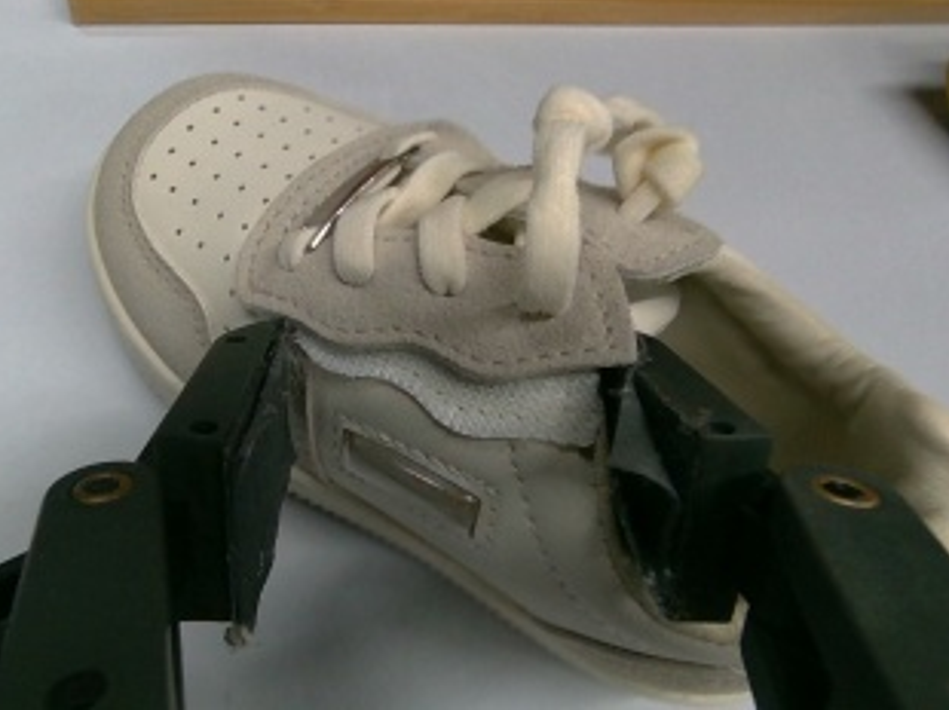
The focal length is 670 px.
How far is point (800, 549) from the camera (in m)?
0.062
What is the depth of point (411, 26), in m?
0.229
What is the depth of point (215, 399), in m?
0.080
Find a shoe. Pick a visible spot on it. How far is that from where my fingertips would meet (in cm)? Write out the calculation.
Where the fingertips would meet: pixel (433, 387), depth ≈ 11.4 cm
Shoe: pixel (472, 276), depth ≈ 9.9 cm
Forward = object depth - fingertip depth = 9.9 - 11.4 = -1.5 cm
Right of the fingertips ≈ 0.5 cm
Down from the fingertips ≈ -1.7 cm
Straight-line distance = √(forward² + right² + down²) = √((-1.5)² + 0.5² + (-1.7)²) = 2.3 cm
